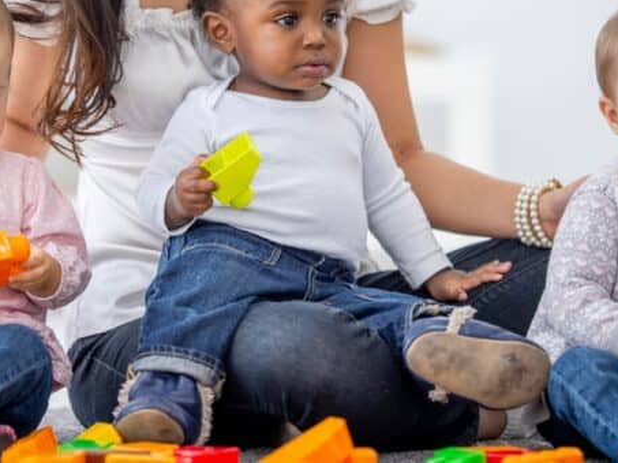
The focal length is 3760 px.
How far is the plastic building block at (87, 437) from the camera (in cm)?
312.3
